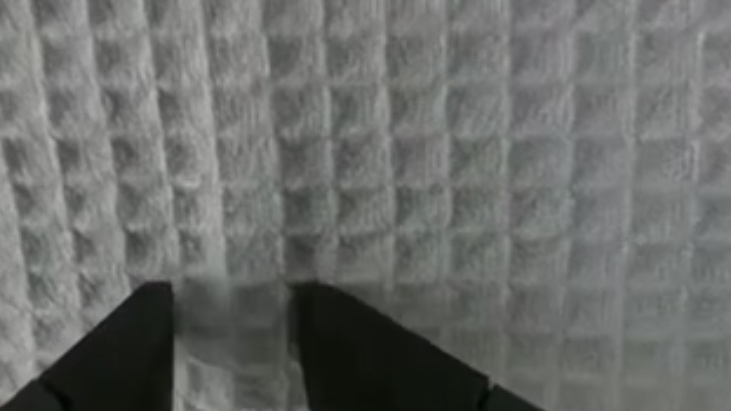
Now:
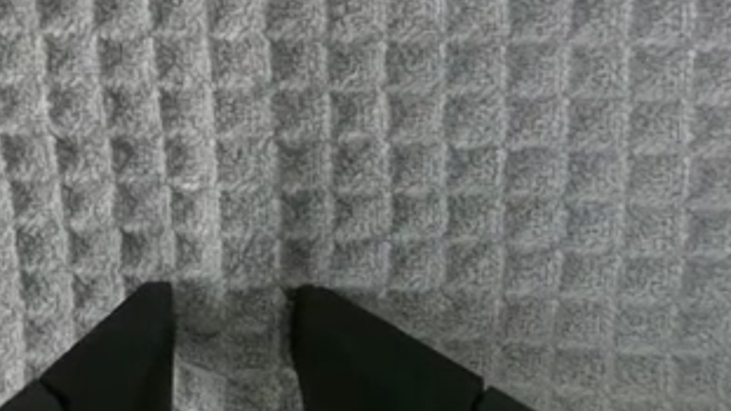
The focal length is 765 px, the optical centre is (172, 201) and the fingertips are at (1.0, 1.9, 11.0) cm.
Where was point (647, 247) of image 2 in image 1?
[656, 233]
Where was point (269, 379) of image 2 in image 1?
[277, 373]
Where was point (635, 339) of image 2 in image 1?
[645, 324]
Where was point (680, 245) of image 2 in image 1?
[689, 230]
